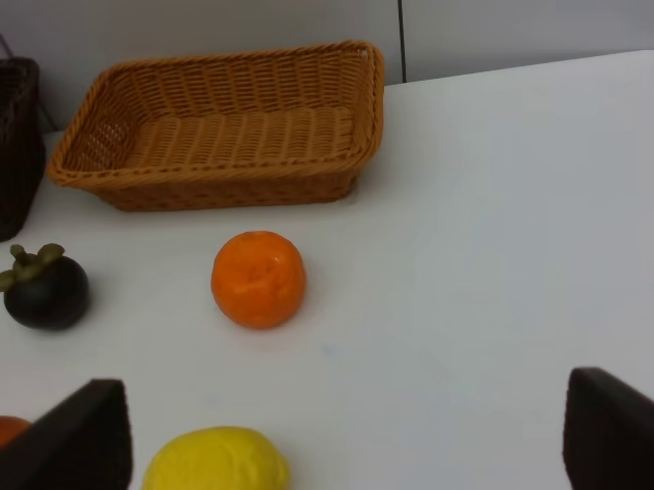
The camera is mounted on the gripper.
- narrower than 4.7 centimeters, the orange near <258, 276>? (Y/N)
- N
